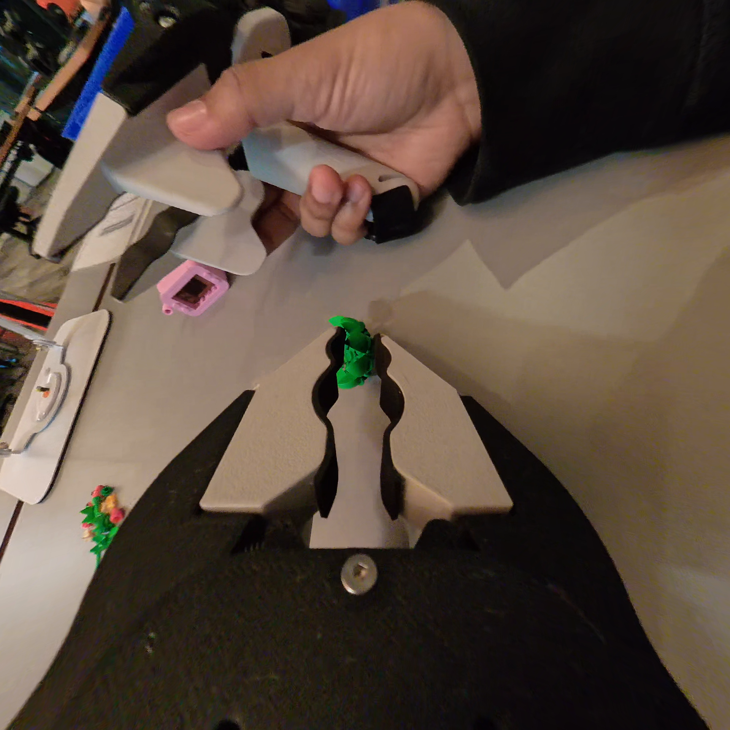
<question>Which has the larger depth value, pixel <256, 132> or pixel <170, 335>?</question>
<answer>Pixel <170, 335></answer>
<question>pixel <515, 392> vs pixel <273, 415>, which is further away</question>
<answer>Pixel <515, 392></answer>
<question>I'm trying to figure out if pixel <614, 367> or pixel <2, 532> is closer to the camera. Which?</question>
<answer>Pixel <614, 367></answer>
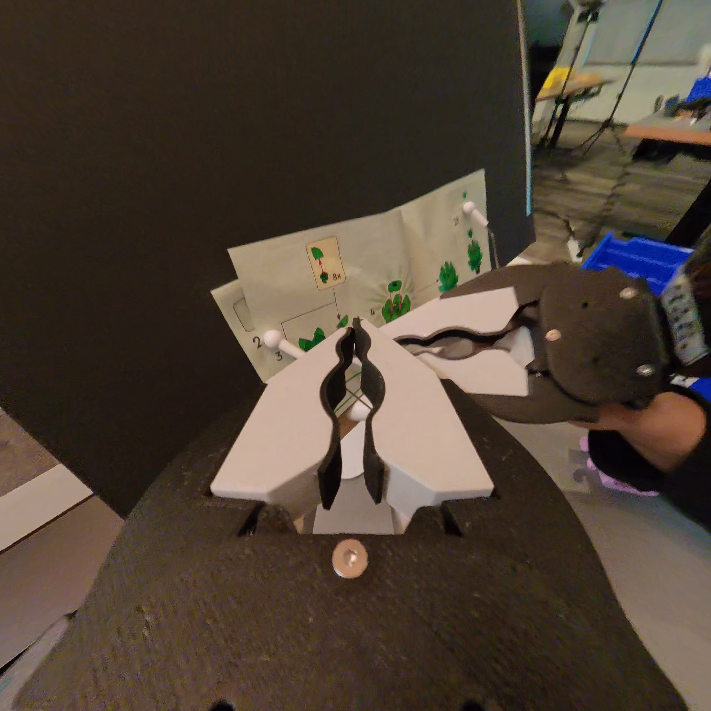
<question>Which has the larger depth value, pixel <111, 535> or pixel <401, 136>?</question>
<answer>Pixel <111, 535></answer>
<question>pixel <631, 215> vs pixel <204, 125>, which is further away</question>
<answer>Pixel <631, 215></answer>
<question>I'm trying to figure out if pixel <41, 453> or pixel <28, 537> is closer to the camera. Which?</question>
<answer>Pixel <28, 537></answer>
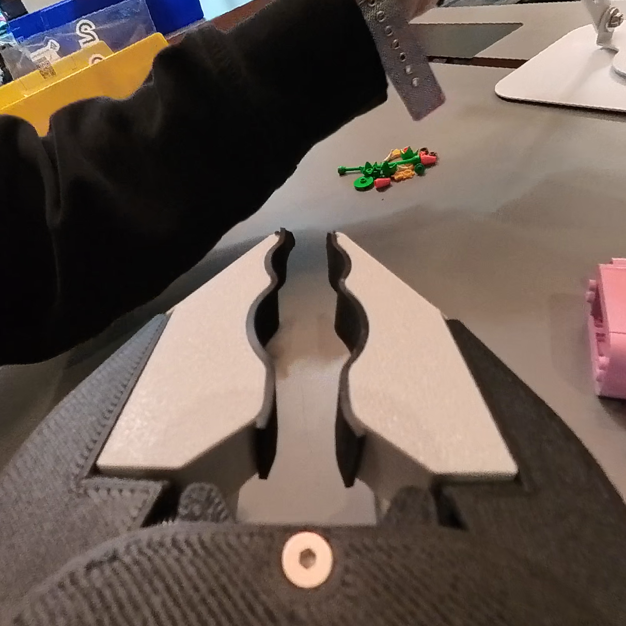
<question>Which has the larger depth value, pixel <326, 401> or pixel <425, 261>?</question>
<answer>Pixel <425, 261></answer>
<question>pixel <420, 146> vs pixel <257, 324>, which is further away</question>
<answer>Pixel <420, 146></answer>
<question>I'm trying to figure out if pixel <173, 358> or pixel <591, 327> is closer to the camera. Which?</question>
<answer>Pixel <173, 358></answer>
